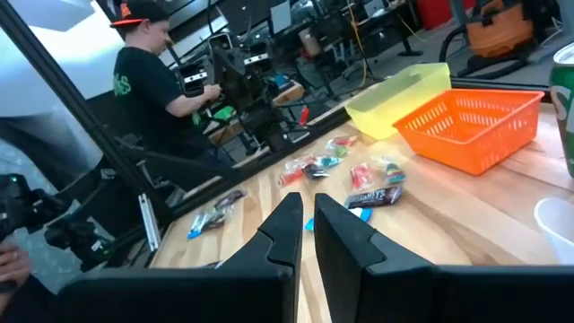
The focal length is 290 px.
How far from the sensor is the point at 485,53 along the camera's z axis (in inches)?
103.73

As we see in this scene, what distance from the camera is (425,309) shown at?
0.039m

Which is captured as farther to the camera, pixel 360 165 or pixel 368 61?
pixel 368 61

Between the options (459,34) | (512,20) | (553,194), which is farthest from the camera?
(459,34)

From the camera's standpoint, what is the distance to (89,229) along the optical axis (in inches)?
30.85

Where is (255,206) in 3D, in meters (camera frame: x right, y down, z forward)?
(-0.063, 0.094, 0.597)

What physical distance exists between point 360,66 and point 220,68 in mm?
3989

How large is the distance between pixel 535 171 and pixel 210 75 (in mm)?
505

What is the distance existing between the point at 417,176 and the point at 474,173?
75 millimetres

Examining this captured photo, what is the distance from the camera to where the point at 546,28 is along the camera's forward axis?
8.066 ft

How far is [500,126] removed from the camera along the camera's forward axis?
31.9 cm

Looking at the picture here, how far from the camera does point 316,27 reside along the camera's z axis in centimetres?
395.8

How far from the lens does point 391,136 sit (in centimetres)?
54.9

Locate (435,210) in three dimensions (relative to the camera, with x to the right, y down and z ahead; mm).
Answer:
(172, 57, 335)

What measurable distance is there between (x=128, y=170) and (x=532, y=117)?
79.3cm

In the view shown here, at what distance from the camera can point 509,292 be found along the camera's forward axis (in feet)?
0.123

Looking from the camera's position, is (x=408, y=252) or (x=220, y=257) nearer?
(x=408, y=252)

